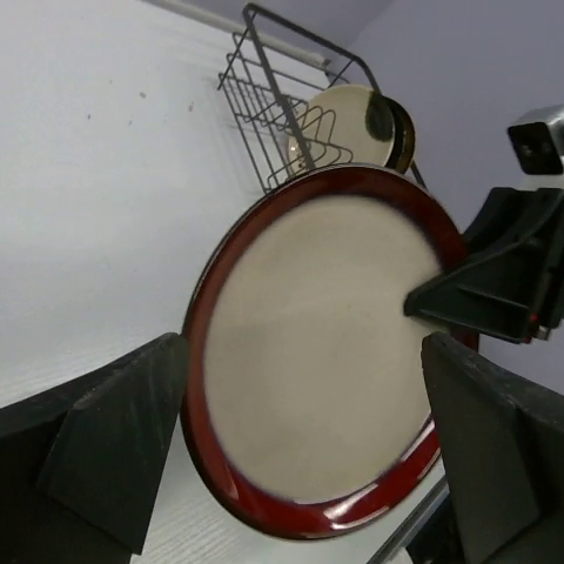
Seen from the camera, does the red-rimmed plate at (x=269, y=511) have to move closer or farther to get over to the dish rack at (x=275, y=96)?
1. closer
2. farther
2. farther
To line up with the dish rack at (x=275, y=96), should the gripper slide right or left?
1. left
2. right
1. left
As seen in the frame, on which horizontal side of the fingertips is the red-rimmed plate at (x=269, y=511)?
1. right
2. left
2. left
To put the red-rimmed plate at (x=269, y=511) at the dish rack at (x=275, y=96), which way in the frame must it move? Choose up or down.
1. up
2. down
1. up
